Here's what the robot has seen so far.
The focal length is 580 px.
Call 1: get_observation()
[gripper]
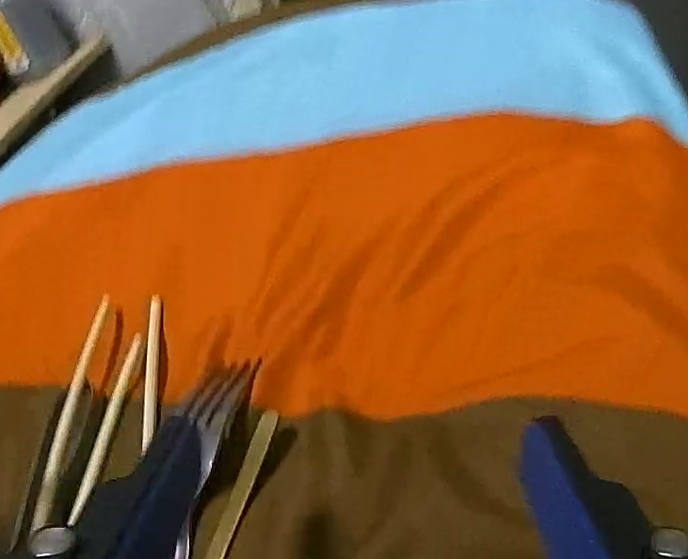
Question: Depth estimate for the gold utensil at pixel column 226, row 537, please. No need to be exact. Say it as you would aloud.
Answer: fifteen centimetres

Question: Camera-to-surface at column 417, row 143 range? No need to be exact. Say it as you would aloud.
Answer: twenty-six centimetres

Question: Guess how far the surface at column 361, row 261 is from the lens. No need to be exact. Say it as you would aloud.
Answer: twenty-two centimetres

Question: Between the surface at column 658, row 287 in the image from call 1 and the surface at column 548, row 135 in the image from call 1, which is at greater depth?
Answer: the surface at column 548, row 135 in the image from call 1

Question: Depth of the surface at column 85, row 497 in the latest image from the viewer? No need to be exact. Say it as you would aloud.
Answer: eighteen centimetres

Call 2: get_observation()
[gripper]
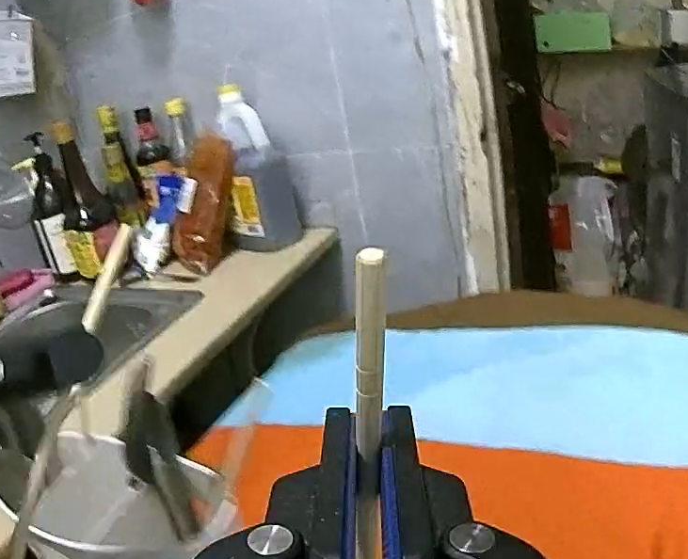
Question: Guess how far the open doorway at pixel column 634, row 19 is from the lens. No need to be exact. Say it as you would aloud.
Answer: one hundred sixty-two centimetres

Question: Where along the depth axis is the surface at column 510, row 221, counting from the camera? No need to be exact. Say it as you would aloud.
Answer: ninety centimetres

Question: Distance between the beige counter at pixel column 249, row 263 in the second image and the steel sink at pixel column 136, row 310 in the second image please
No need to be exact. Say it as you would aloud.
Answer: eighteen centimetres

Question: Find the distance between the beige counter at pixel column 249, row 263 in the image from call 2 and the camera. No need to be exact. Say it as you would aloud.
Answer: eighty-four centimetres

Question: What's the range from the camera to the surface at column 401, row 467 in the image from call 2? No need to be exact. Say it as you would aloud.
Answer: ten centimetres

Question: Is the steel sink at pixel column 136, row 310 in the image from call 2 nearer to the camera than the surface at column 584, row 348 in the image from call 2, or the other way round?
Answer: the surface at column 584, row 348 in the image from call 2

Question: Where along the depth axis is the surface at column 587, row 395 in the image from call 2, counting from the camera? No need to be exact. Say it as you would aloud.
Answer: forty-two centimetres

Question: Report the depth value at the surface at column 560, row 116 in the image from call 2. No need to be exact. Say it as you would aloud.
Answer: one hundred seventy-four centimetres

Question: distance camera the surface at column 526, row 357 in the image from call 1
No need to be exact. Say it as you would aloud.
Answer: seventeen centimetres

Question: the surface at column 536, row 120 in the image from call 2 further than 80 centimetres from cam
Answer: yes

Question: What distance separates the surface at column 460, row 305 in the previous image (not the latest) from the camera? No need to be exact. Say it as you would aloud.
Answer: nineteen centimetres

